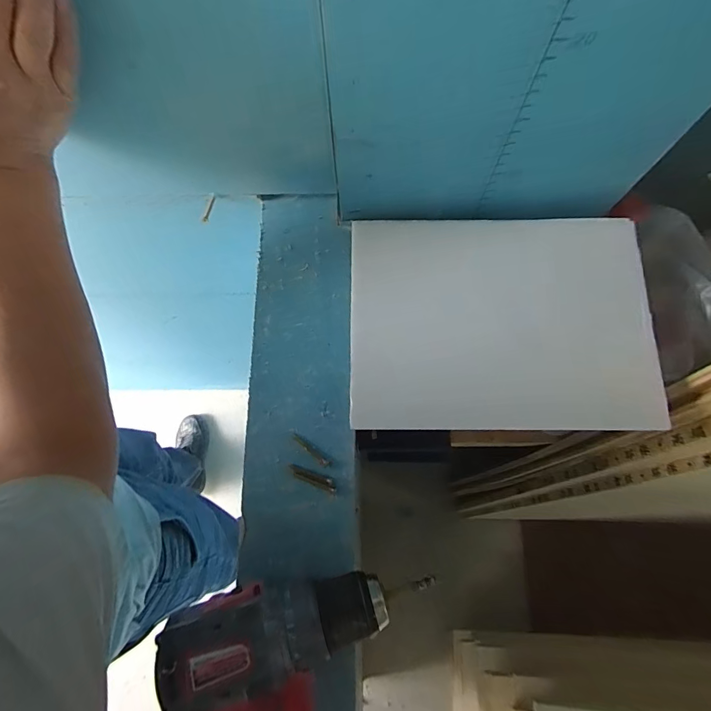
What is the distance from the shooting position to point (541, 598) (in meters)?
1.26

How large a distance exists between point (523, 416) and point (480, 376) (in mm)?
48

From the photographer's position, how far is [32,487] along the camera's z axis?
0.798ft

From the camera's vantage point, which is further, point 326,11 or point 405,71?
point 405,71

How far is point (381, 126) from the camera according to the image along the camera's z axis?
0.28m

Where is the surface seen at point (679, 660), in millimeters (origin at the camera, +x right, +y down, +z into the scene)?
(888, 838, 1064)

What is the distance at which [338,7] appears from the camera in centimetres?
20.0

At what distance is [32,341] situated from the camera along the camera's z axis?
0.982 ft

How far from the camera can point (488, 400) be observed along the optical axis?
1.082 ft

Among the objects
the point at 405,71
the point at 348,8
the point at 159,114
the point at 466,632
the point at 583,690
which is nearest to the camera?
the point at 348,8

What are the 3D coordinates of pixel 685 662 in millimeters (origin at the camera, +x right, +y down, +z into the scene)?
(899, 838, 1057)

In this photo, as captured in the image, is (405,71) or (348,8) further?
(405,71)

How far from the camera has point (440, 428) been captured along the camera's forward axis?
0.32 meters

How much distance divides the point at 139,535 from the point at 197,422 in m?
0.93

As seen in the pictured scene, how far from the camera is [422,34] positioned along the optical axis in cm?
21.4

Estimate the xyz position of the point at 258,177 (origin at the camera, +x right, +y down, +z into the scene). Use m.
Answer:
(-0.089, -0.163, 0.355)

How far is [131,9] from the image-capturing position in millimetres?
229

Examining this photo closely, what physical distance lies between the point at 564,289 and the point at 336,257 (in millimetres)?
209

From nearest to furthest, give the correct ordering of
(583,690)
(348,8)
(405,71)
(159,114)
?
1. (348,8)
2. (405,71)
3. (159,114)
4. (583,690)

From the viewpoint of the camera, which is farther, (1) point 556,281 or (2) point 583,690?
(2) point 583,690

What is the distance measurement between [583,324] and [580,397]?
0.07 m

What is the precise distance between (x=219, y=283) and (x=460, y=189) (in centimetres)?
37.9

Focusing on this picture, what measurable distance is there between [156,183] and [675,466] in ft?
1.93
